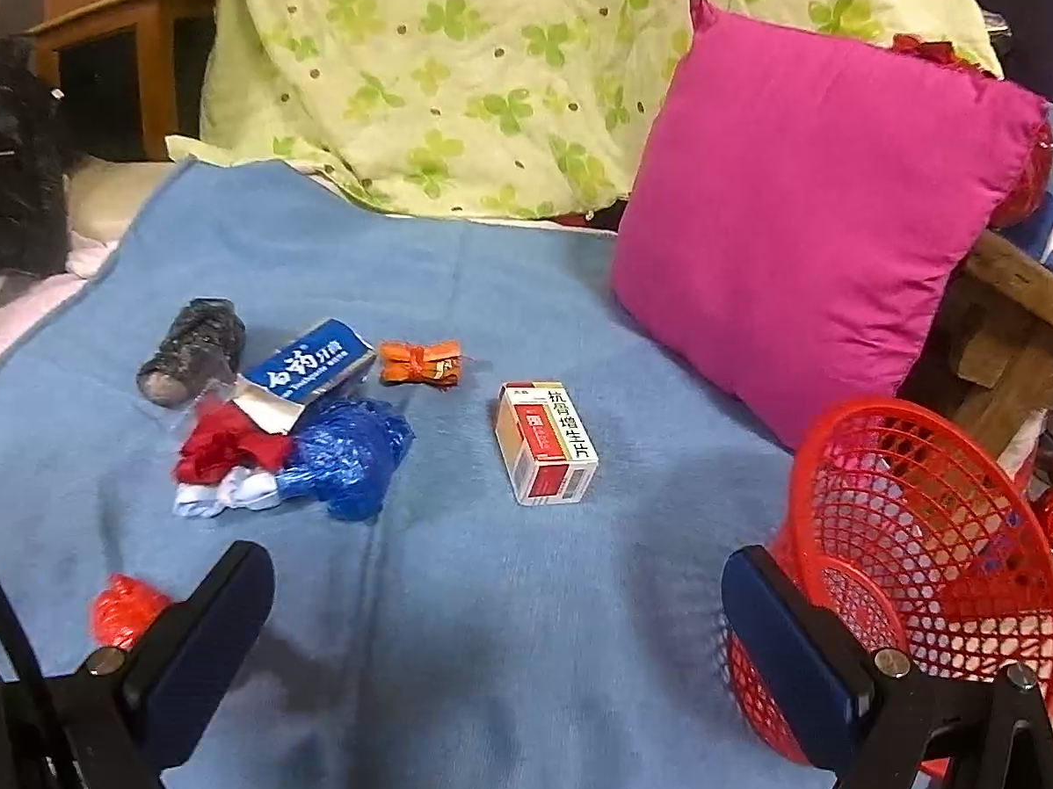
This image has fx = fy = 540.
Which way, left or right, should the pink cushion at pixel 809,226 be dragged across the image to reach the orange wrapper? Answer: left
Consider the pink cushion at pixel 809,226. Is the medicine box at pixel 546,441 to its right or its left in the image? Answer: left
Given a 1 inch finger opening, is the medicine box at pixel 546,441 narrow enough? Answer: nope
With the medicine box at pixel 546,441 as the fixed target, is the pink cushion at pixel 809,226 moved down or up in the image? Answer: down
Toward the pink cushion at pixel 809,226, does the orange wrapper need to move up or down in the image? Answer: up
